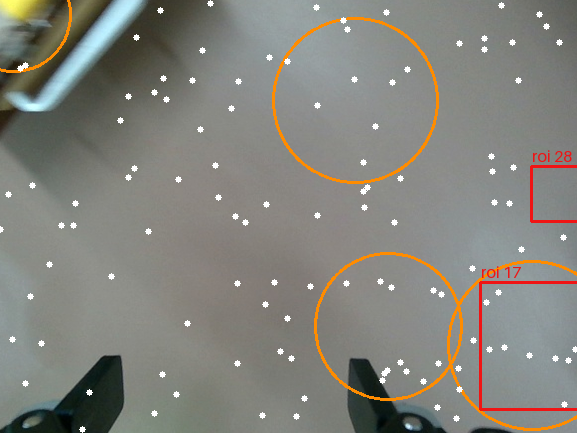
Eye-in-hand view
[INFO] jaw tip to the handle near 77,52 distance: 349 mm
